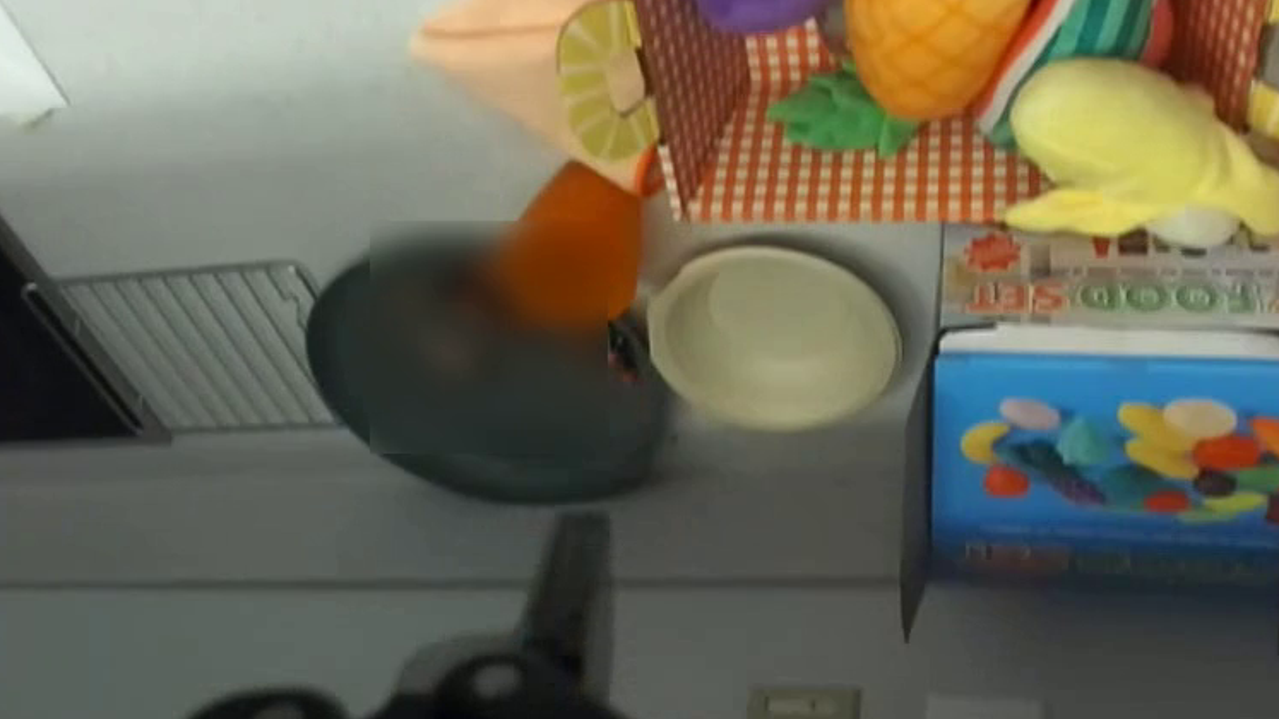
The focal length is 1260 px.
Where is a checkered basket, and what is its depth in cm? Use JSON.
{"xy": [759, 189], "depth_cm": 63.8}
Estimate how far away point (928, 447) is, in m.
0.637
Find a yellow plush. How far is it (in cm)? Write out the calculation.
Position in the image: (1148, 148)
Edges: (1016, 140), (1270, 165)
Apparent size = sqrt((1270 - 1016)^2 + (165 - 140)^2) = 255 px
Physical size: about 10.4 cm
Distance from the camera = focal length * physical size / apparent size = 1260 * 10.4 / 255 = 51.4 cm
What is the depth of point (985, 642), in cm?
80.7
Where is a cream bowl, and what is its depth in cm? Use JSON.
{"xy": [778, 346], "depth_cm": 83.8}
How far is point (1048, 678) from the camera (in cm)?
78.0
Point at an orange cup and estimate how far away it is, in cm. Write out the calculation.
Position in the image: (574, 249)
Edges: (538, 325), (612, 182)
Apparent size = sqrt((612 - 538)^2 + (325 - 182)^2) = 161 px
Physical size: about 9.7 cm
Distance from the camera = focal length * physical size / apparent size = 1260 * 9.7 / 161 = 75.9 cm
